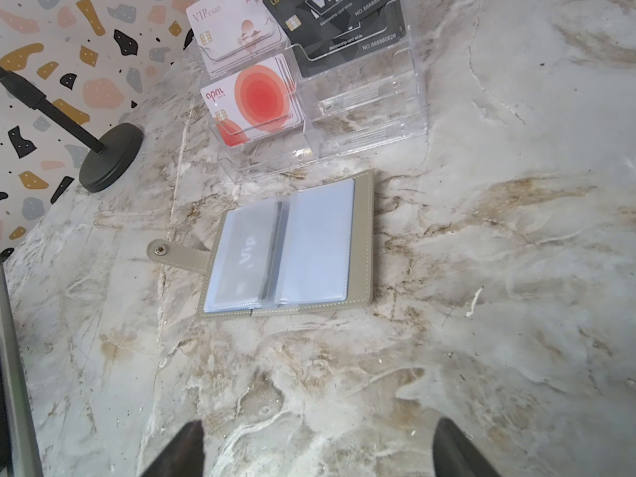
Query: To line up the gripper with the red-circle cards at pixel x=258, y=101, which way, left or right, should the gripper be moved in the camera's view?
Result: left
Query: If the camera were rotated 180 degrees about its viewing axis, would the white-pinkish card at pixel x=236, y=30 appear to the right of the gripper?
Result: yes
